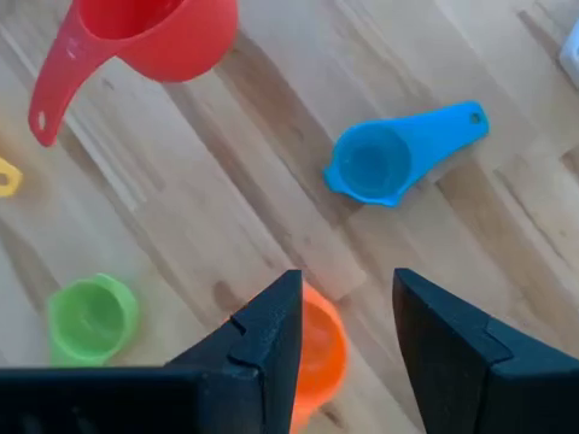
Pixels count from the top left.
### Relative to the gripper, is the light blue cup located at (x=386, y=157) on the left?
No

